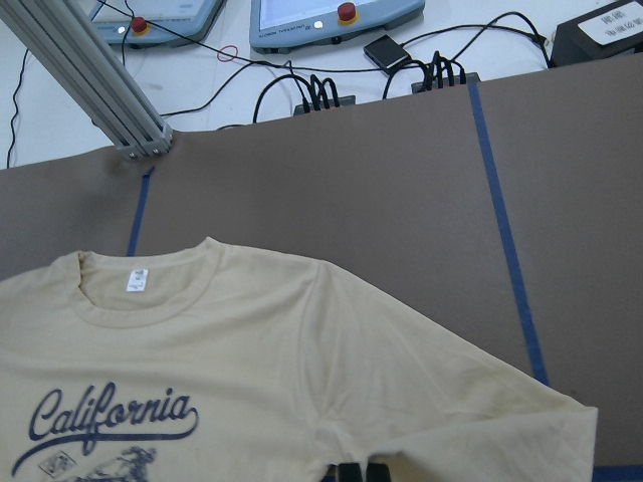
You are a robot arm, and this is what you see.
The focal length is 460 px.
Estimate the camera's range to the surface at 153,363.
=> 45.1 cm
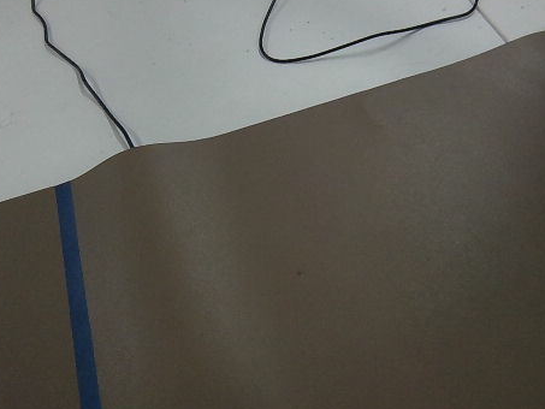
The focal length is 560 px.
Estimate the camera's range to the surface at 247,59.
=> 57.4 cm
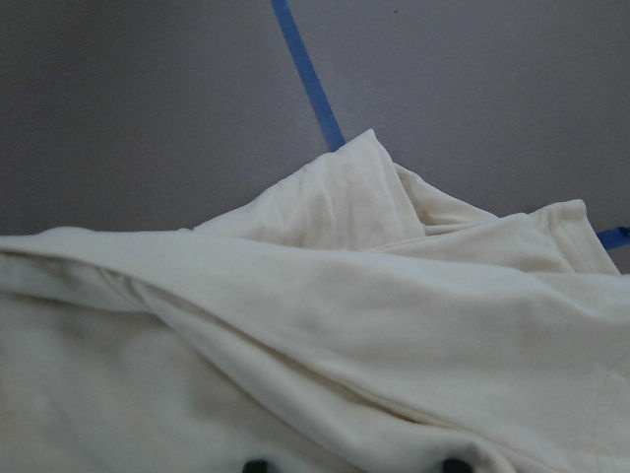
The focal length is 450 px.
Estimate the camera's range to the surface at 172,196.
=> 22.6 cm
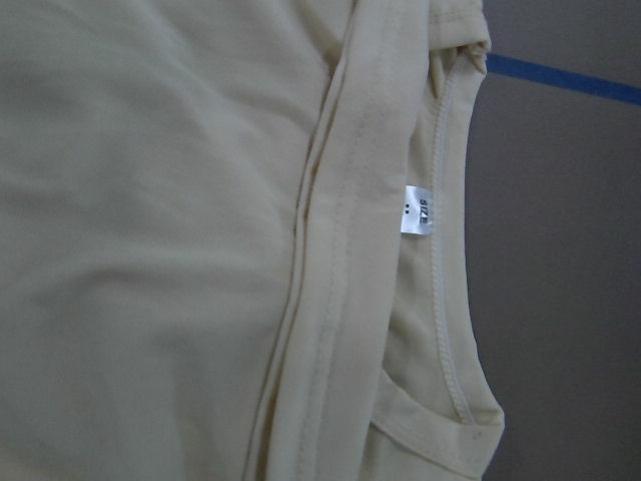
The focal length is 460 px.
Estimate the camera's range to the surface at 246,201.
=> 16.5 cm
